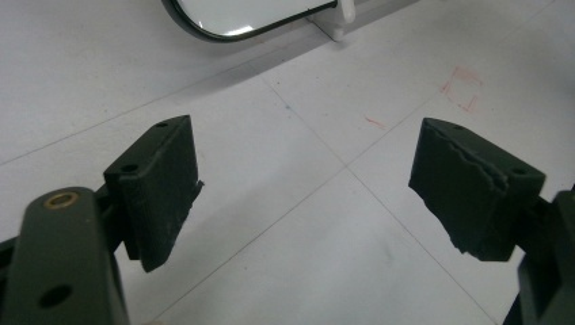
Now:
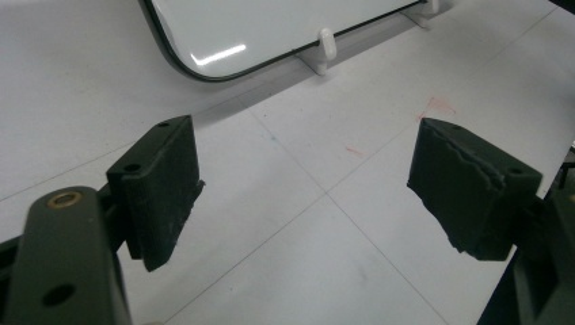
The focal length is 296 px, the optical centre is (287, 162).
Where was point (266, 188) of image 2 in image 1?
[281, 160]
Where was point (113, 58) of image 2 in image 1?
[111, 19]
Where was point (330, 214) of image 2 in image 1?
[351, 189]
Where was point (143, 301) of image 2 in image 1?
[149, 280]
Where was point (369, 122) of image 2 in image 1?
[390, 92]
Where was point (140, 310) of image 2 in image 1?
[146, 290]
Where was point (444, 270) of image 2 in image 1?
hidden
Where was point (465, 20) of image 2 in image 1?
out of view
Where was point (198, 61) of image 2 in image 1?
[206, 16]
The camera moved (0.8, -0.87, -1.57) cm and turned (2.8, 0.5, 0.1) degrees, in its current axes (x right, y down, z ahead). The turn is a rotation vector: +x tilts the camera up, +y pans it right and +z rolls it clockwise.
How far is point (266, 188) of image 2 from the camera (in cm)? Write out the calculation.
In image 1: (281, 160)
Lens distortion: small
Without the rotation = (281, 160) rotated by (-2.8, -0.5, -0.1) degrees = (278, 174)
Parallax in y = 174 - 188 = -14 px
Pixels from centre = 174 - 162 = 12 px
Depth = (focal length * move down - pixels from centre * move ahead) / parallax = (296 * (-0.87) - 12 * (-1.57)) / (-14) = (-257.52 - (-18.84)) / (-14) = -238.68 / (-14) = 17.0 cm
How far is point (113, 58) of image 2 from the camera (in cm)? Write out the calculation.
In image 1: (111, 19)
Lens distortion: small
Without the rotation = (111, 19) rotated by (-2.8, -0.5, -0.1) degrees = (111, 36)
Parallax in y = 36 - 58 = -22 px
Pixels from centre = 36 - 162 = -126 px
Depth = (focal length * move down - pixels from centre * move ahead) / parallax = (296 * (-0.87) - (-126) * (-1.57)) / (-22) = (-257.52 - 197.82) / (-22) = -455.34 / (-22) = 20.7 cm
